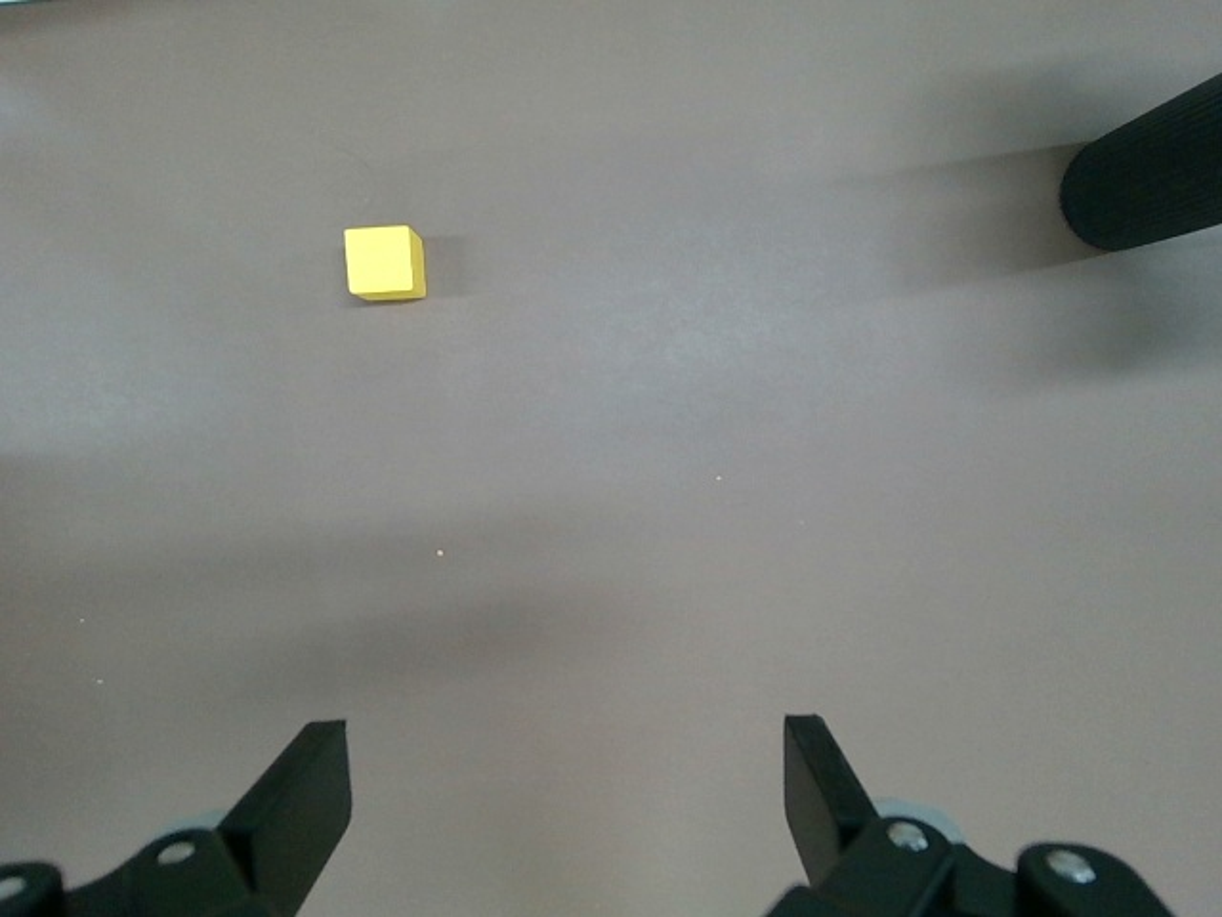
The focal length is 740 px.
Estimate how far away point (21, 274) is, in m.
0.60
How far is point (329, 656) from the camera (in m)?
0.63
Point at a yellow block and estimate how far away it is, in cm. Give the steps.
Location: (384, 256)
Edge pixels: (348, 266), (422, 261)
Apparent span = √((422 - 348)² + (266 - 261)²) = 74 px
Actual span ≈ 5.5 cm
Distance = focal length × actual span / apparent span = 740 × 5.5 / 74 = 55.0 cm
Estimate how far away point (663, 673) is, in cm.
64.1
